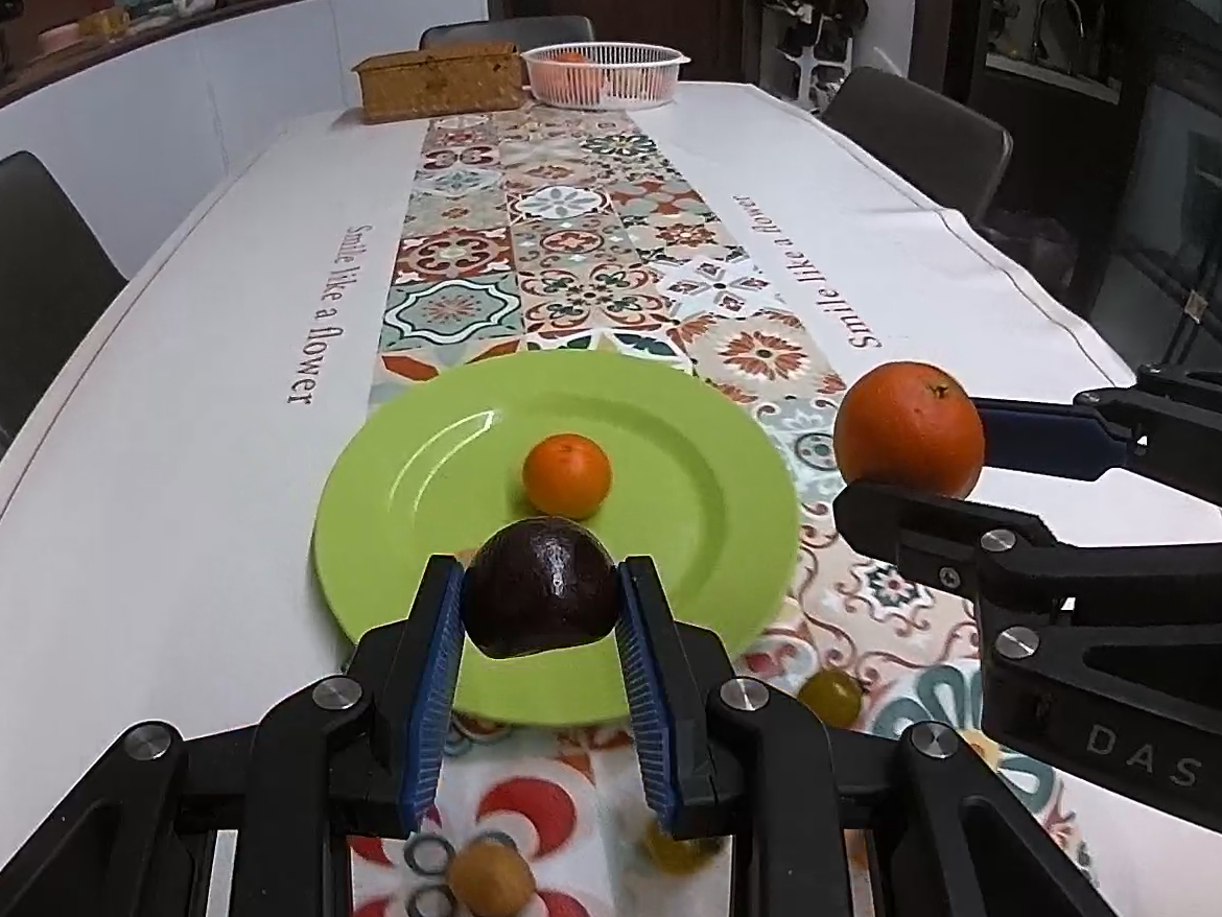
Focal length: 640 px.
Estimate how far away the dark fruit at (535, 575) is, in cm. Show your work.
Physical size ≈ 2.4 cm
Opposite edges: (525, 520), (549, 649)
Size in pixels = √((549 - 525)² + (649 - 520)²) = 131 px
Depth = focal length · physical size / size in pixels = 640 · 2.4 / 131 = 11.7 cm
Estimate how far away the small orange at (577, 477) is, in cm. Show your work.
Physical size ≈ 3.9 cm
Opposite edges: (522, 467), (610, 483)
Size in pixels = √((610 - 522)² + (483 - 467)²) = 89 px
Depth = focal length · physical size / size in pixels = 640 · 3.9 / 89 = 28.0 cm
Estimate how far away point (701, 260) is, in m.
0.494
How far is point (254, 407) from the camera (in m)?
0.380
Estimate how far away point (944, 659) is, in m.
0.220
